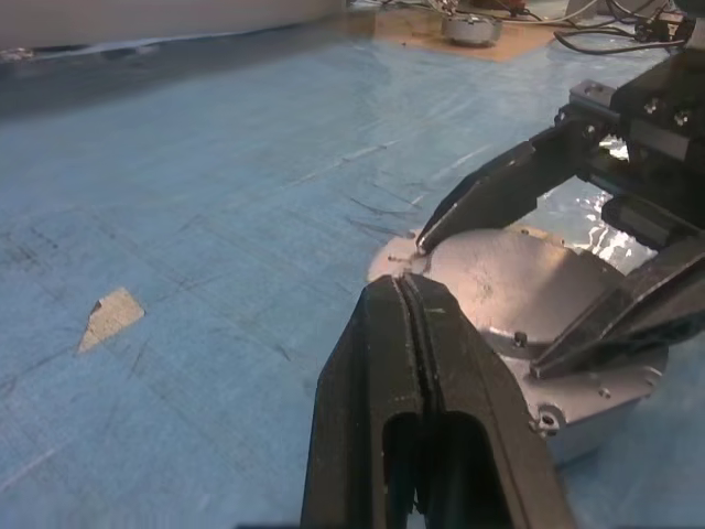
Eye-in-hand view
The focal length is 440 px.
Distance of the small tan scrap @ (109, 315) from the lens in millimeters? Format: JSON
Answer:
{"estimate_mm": 182}
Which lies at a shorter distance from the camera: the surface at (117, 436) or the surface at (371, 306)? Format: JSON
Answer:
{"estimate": "surface at (371, 306)"}
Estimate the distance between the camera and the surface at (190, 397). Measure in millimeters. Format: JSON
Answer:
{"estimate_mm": 150}
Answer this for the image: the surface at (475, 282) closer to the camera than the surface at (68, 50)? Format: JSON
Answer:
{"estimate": true}
